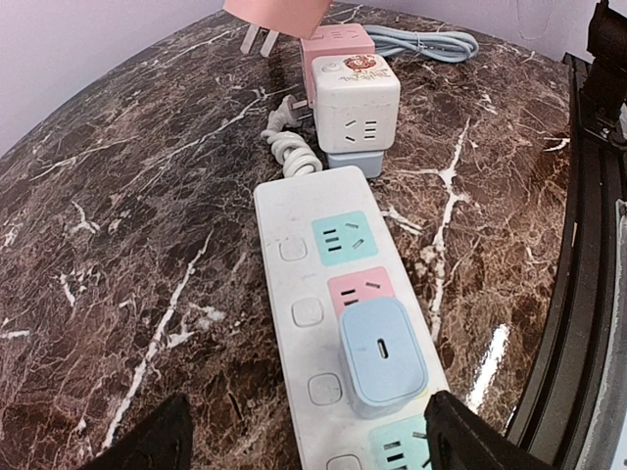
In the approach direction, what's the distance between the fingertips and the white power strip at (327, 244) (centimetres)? ~11.6 centimetres
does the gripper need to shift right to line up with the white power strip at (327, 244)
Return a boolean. True
